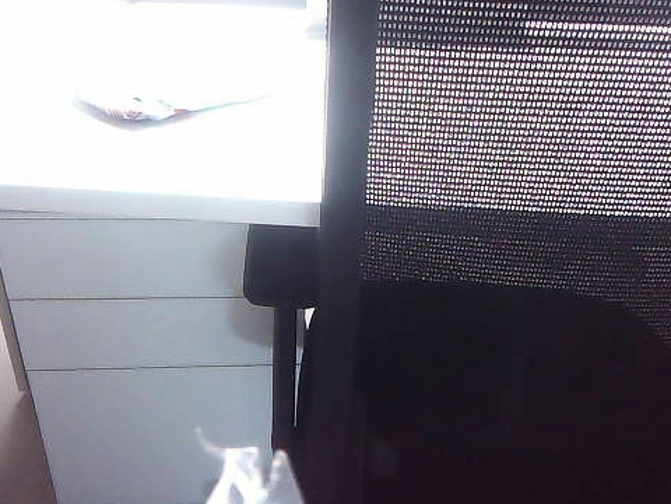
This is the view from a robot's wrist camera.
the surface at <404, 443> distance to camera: 59cm
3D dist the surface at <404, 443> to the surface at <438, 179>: 27cm
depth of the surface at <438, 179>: 44cm
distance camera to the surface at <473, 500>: 62cm
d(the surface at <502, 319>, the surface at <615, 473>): 21cm
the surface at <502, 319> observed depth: 52cm
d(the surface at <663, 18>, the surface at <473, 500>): 45cm
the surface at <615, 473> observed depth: 60cm
